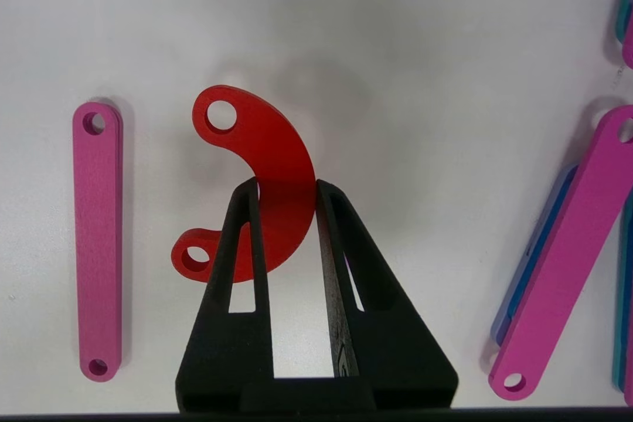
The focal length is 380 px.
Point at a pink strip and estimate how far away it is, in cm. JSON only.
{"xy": [97, 151], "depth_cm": 15.5}
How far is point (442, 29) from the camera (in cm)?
14.5
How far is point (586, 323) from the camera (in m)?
0.168
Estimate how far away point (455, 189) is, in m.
0.158
